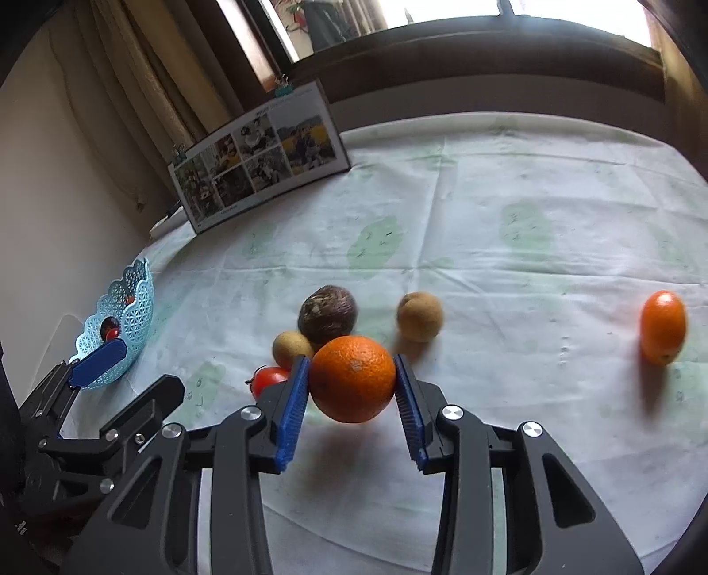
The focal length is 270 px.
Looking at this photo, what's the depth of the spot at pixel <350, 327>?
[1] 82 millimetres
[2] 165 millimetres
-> 2
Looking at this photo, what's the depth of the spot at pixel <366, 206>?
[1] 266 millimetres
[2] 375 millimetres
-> 1
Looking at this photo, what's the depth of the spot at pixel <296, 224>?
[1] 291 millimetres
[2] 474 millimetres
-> 1
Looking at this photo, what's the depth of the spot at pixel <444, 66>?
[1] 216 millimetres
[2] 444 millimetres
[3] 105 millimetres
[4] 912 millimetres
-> 2
